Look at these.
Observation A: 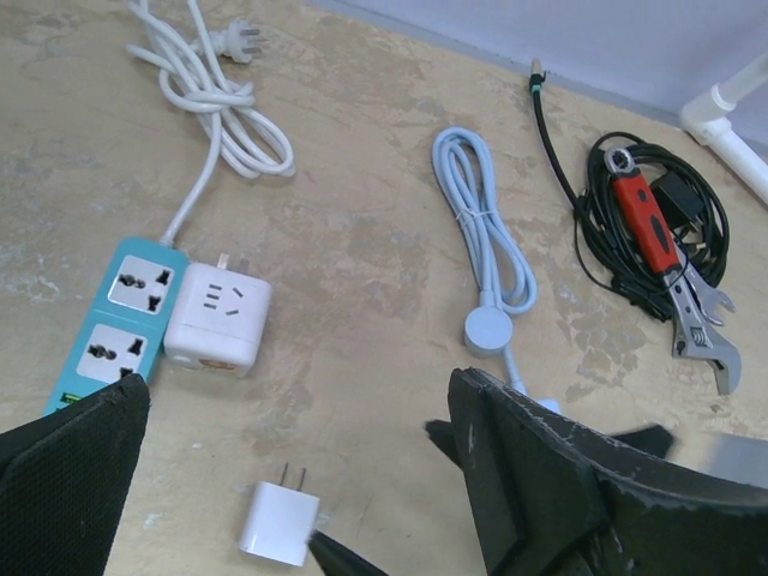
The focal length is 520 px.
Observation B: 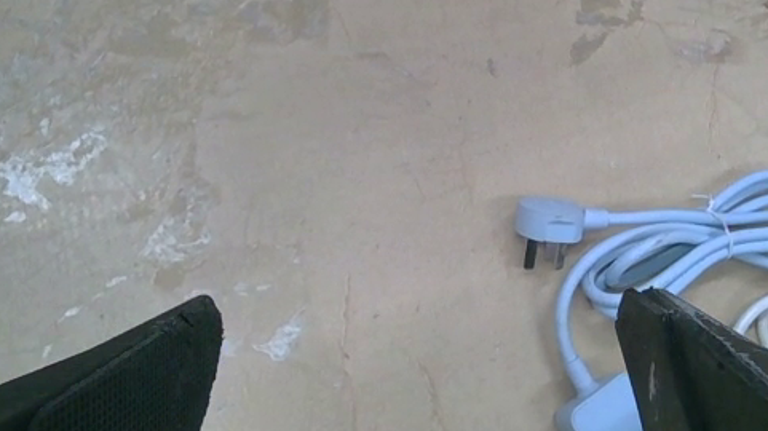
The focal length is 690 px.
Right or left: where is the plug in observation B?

right

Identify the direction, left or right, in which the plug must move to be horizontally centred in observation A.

right

